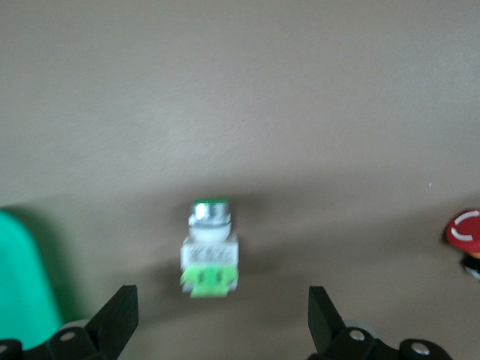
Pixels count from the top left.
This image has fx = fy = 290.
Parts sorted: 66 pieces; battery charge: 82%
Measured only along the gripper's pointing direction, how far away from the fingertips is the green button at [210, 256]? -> 2.0 centimeters
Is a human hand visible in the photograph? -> No, there is no human hand in view.
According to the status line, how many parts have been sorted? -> 66 pieces
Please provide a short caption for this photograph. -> Push-button components on a grey surface
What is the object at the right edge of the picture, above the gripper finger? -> A red mushroom-style push button
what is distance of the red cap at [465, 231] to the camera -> 21.1 centimeters
